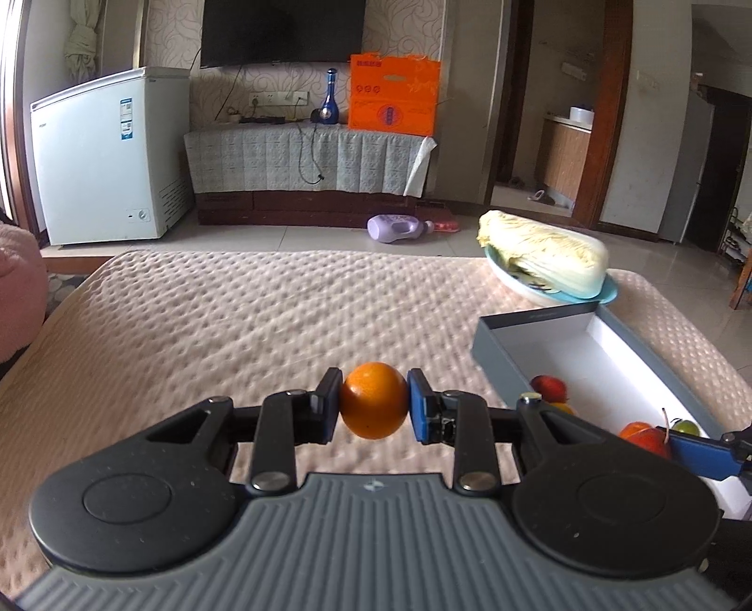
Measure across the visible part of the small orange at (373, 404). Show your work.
Physical span ≈ 3.2 cm
Edge pixels: (373, 362), (373, 439)
Span in pixels = 439 − 362 = 77 px
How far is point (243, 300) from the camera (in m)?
0.378
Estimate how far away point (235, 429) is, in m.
0.089
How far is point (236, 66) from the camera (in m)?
1.616
